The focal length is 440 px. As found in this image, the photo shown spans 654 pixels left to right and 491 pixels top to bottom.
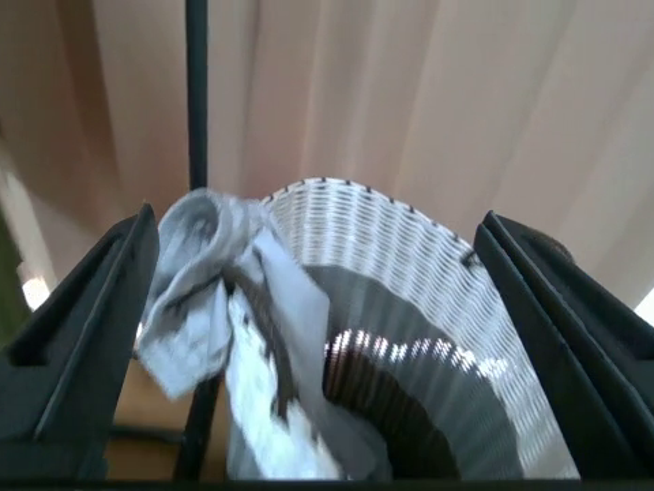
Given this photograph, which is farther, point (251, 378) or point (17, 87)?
point (17, 87)

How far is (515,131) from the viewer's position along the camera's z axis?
0.706 meters

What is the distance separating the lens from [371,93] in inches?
25.26

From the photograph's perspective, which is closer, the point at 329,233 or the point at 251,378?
the point at 251,378

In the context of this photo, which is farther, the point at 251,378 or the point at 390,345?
the point at 390,345

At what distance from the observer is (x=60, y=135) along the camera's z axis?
67.1 centimetres

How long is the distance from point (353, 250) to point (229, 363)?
0.308 meters

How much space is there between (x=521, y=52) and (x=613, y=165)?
25.6 centimetres

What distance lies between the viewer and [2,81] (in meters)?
0.596

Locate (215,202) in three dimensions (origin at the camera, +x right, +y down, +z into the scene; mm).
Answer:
(-78, -30, 304)

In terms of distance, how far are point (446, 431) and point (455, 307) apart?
19.0 centimetres

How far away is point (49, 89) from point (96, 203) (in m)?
0.216

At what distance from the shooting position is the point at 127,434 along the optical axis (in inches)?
27.55

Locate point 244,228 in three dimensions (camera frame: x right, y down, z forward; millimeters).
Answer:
(-61, -12, 321)

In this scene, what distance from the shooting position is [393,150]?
0.699 metres

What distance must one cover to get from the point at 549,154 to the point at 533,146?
1.24 inches

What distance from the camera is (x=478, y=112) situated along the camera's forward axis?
0.679 m

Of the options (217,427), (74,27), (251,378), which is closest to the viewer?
(251,378)

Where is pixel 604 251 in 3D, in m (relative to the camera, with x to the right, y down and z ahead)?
(0.487, 0.011, 0.816)

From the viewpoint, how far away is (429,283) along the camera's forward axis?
23.79 inches

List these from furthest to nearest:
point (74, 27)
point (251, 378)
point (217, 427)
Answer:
1. point (217, 427)
2. point (74, 27)
3. point (251, 378)

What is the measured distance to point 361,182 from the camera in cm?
72.3

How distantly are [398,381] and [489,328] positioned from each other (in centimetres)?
21.5
